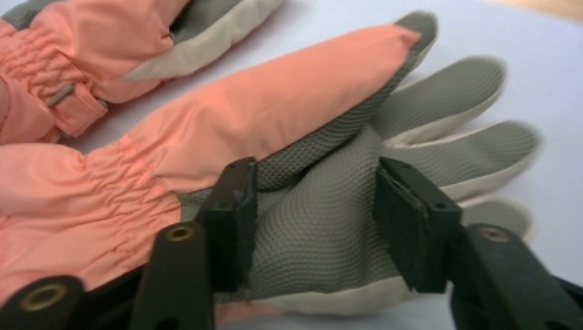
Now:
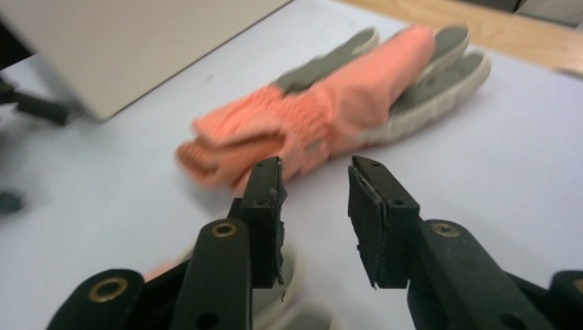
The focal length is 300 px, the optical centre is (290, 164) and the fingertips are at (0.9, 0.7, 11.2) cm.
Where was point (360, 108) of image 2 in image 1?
[117, 32]
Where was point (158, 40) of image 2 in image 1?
out of view
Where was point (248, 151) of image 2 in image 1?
out of view
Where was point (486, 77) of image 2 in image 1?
out of view
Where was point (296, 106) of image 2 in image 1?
[18, 45]
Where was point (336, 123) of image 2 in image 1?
[86, 58]
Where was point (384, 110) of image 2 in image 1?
[158, 30]
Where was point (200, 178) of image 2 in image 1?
out of view
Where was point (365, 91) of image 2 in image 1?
[113, 5]
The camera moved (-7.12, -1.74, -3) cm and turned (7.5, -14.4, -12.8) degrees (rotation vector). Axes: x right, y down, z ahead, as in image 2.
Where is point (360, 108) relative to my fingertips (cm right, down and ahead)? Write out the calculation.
In image 1: (117, 32)
Lens distortion: small
Without the rotation = (117, 32) rotated by (-7.5, 14.4, 12.8) degrees = (236, 64)
Disparity in x = 236 - 360 = -124 px
Pixels from centre = 236 - 290 = -54 px
Depth = (focal length · move right - pixels from centre · move ahead) / disparity = (300 · (-7.12) - (-54) · (-3)) / (-124) = (-2136 - 162) / (-124) = -2298 / (-124) = 18.5 cm
Right of the camera = (x - centre x) · depth / focal length = (360 - 290) · 18.5 / 300 = 4.3 cm
Down from the camera = (y - centre y) · depth / focal length = (108 - 164) · 18.5 / 300 = -3.5 cm
Offset = (right, down, depth) - fingertips = (4.3, -3.5, 18.5) - (0.9, 0.7, 11.2) = (3.4, -4.2, 7.3) cm
Would the fingertips close on that exact spot? no
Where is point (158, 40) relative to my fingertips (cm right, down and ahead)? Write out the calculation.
In image 1: out of view, so can't triangulate
Depth ≈ 28.0 cm
Right of the camera = (x - centre x) · depth / focal length = (158 - 290) · 28.0 / 300 = -12.3 cm
Down from the camera = (y - centre y) · depth / focal length = (40 - 164) · 28.0 / 300 = -11.6 cm
Offset = (right, down, depth) - fingertips = (-12.3, -11.6, 28.0) - (0.9, 0.7, 11.2) = (-13.2, -12.3, 16.8) cm
Would the fingertips close on that exact spot? no
